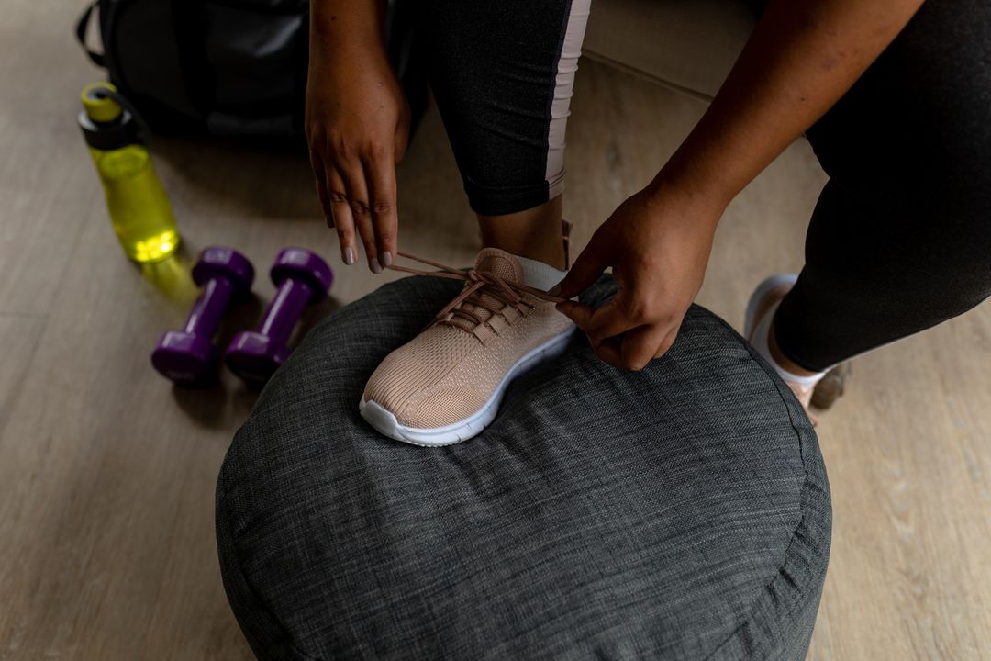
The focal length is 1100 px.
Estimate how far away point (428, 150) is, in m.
1.43
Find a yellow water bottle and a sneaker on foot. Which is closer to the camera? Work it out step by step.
Yellow water bottle: pixel (127, 175), depth ≈ 121.9 cm
Sneaker on foot: pixel (466, 354), depth ≈ 93.2 cm
Compare the depths: 93.2 < 121.9
Closer: sneaker on foot
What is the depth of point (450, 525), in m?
0.85
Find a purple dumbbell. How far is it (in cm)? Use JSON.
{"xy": [280, 315], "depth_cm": 117.0}
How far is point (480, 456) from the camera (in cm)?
90.2
